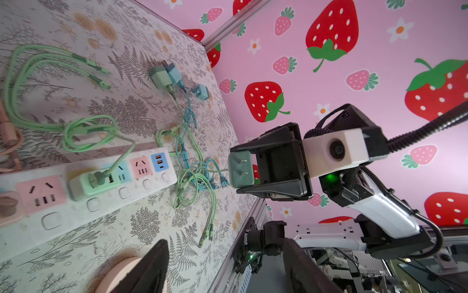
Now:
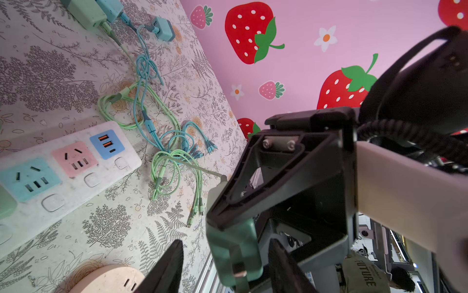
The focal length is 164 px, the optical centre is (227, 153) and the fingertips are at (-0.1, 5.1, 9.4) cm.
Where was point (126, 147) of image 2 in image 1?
[170, 167]
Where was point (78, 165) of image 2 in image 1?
[141, 171]
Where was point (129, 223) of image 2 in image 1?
[159, 227]
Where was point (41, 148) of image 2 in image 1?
[125, 155]
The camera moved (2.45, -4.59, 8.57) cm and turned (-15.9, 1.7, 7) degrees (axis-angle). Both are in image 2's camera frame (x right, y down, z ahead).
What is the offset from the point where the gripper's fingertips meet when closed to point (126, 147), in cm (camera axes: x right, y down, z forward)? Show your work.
Same point in image 1: (170, 167)
Lens distortion: small
Corrected for the turn = (170, 167) rotated by (15.9, -1.7, -7) degrees = (163, 128)
Disparity in x = 163 - 126 = 37 px
Pixels from centre = 163 - 227 = -64 px
Depth = (focal length * move right - pixels from centre * move ahead) / disparity = (164 * 2.45 - (-64) * 8.57) / 37 = (401.8 - (-548.48)) / 37 = 950.28 / 37 = 25.7 cm
Right of the camera = (x - centre x) * depth / focal length = (126 - 227) * 25.7 / 164 = -15.8 cm
Down from the camera = (y - centre y) * depth / focal length = (147 - 153) * 25.7 / 164 = -0.9 cm
From the fingertips = (right, down, depth) - fingertips = (-15.8, -0.9, 25.7) - (-0.1, 5.1, 9.4) = (-15.7, -6.0, 16.3) cm
Between the fingers? no
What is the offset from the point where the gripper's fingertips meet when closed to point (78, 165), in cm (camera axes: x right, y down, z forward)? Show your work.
Same point in image 1: (141, 171)
Lens distortion: small
Corrected for the turn = (141, 171) rotated by (15.9, -1.7, -7) degrees = (135, 136)
Disparity in x = 135 - 78 = 57 px
Pixels from centre = 135 - 227 = -92 px
Depth = (focal length * move right - pixels from centre * move ahead) / disparity = (164 * 2.45 - (-92) * 8.57) / 57 = (401.8 - (-788.44)) / 57 = 1190.24 / 57 = 20.9 cm
Right of the camera: about -19.0 cm
Down from the camera: about 1.3 cm
From the fingertips = (right, down, depth) - fingertips = (-19.0, 1.3, 20.9) - (-0.1, 5.1, 9.4) = (-18.9, -3.8, 11.5) cm
Between the fingers? no
